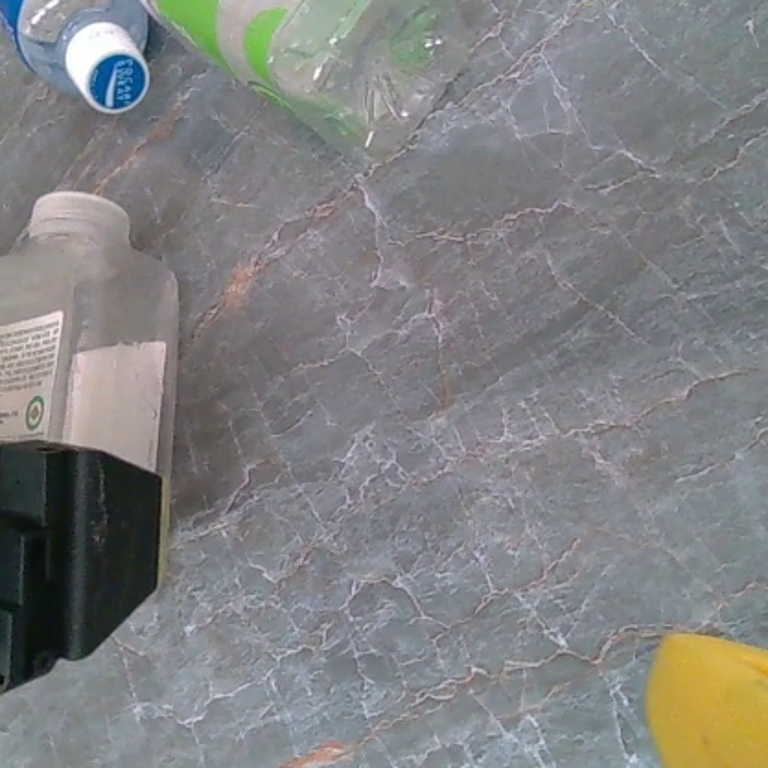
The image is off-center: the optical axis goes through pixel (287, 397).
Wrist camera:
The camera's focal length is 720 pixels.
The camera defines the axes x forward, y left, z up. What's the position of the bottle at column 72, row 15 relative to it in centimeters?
29.9, 9.0, 16.0

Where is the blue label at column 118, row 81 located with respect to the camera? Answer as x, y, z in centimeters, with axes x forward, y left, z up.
30.0, 7.1, 13.2

